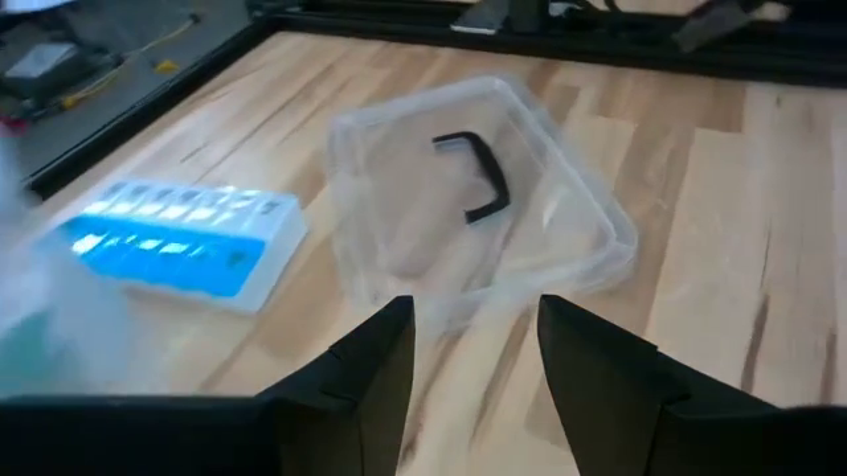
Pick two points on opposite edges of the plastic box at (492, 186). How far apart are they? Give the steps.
Physical size ≈ 20.6 cm
Edges: (335, 199), (594, 178)
Size in pixels = √((594 − 335)² + (199 − 178)²) = 260 px
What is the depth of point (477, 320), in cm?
26.4
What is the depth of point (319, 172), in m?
0.382
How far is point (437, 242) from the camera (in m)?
0.308
